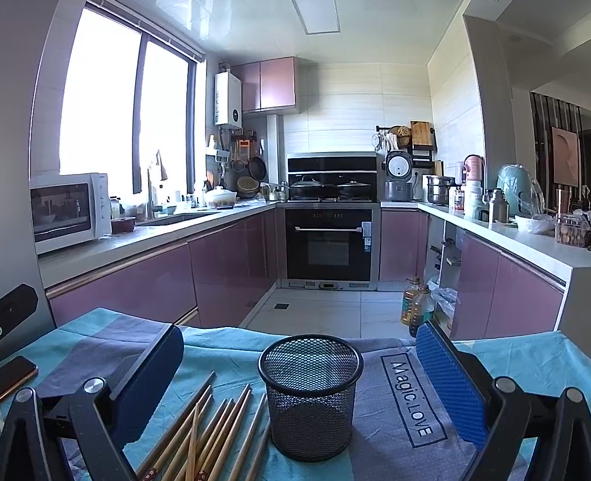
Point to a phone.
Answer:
[9,383]

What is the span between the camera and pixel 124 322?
0.47m

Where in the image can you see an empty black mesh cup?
(310, 395)

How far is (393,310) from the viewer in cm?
212.4

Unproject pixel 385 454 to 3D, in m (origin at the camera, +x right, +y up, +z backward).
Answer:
(0.085, -0.201, -0.204)

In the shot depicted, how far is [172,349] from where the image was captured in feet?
0.29

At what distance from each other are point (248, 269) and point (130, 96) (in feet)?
4.92

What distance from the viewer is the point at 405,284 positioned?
2.44m

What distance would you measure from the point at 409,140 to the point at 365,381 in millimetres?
2819

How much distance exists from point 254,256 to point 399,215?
1.25m

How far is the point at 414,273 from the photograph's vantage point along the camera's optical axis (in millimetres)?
2415

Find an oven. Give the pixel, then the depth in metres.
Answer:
[329,245], 2.526 metres

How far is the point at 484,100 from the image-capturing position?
1.40 metres

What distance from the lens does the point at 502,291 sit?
802 millimetres

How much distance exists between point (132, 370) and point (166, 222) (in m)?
1.64

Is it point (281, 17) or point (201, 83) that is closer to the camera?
point (281, 17)

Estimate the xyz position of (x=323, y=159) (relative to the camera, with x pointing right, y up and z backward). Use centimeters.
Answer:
(27.6, 81.0, -279.3)

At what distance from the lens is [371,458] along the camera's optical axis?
0.665 ft

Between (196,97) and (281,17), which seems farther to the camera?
(196,97)

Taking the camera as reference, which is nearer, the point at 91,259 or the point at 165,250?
the point at 91,259
